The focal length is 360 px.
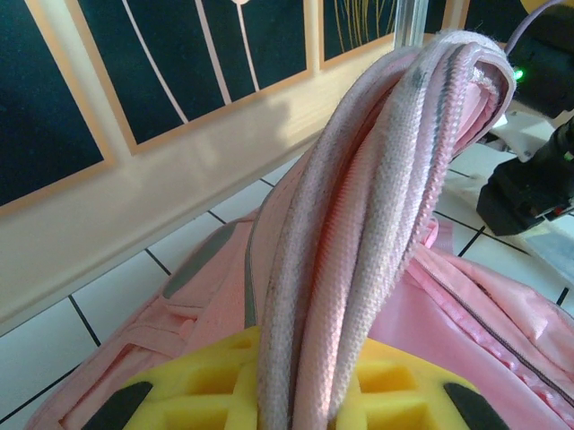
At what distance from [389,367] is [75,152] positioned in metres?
0.425

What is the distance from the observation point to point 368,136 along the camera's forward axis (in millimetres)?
66

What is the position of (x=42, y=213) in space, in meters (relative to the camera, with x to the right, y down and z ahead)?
(-0.273, -0.004, 0.395)

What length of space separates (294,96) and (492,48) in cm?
53.7

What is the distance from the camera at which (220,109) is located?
0.503 metres

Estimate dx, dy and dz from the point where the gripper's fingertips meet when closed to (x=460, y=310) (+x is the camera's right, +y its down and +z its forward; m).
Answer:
(0.159, 0.051, 0.228)

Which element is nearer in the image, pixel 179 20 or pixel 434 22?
pixel 179 20

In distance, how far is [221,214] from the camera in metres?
0.501

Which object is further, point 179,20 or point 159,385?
point 179,20

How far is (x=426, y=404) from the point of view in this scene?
5.8cm

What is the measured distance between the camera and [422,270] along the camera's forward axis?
1.143 feet

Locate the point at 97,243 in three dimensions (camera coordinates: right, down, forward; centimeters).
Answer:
(-24.2, 3.4, 45.4)

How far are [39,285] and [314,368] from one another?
47.7cm

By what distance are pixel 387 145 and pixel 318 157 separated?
0.014 m

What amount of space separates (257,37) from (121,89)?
0.678 ft

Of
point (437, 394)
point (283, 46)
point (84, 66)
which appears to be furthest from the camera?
point (283, 46)

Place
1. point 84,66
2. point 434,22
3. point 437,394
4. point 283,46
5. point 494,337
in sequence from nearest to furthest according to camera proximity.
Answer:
1. point 437,394
2. point 494,337
3. point 84,66
4. point 283,46
5. point 434,22

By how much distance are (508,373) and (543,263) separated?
0.567 ft

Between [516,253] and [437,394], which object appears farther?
[516,253]

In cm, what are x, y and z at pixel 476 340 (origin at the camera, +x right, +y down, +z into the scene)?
(16.5, 10.7, 30.4)

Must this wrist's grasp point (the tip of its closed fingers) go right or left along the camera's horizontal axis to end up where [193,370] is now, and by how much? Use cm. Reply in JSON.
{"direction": "left", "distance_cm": 2.0}

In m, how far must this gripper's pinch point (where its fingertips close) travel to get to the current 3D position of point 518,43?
0.305

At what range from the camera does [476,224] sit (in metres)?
0.442

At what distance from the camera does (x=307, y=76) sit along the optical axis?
1.950ft

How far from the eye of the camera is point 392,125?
61mm

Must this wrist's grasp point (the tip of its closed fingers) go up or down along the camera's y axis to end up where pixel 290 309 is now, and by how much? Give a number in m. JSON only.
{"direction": "up", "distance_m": 0.018}

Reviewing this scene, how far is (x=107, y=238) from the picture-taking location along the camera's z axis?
1.510 ft
